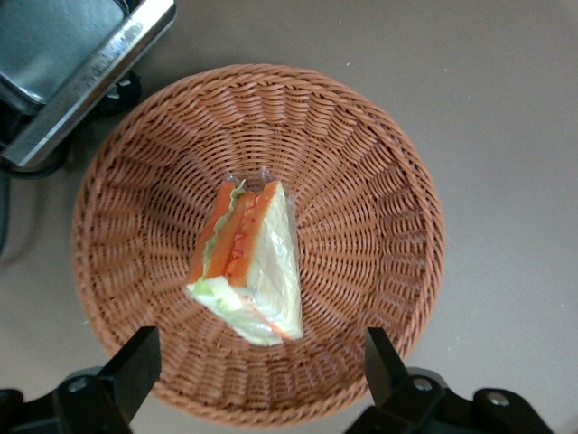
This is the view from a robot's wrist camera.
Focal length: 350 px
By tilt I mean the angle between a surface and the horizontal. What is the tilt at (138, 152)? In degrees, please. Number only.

62

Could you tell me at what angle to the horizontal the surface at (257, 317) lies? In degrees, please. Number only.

51

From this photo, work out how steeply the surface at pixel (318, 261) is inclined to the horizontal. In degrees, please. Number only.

2

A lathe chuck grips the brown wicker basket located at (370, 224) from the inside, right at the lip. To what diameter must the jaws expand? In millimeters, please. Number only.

273

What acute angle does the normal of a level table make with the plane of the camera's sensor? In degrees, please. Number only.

82

